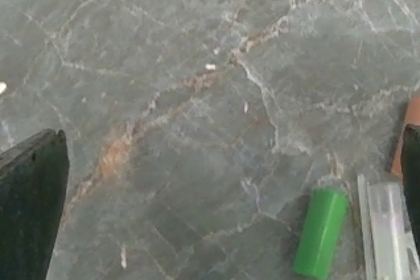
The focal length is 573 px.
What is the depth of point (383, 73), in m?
0.227
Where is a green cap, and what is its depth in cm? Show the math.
Location: (320, 232)
Edges: (308, 277), (333, 184)
Apparent size = √((333 − 308)² + (277 − 184)²) = 96 px
Real size ≈ 3.4 cm
Distance from the camera = focal length × real size / apparent size = 573 × 3.4 / 96 = 20.3 cm
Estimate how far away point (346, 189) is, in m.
0.211
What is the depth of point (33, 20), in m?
0.238
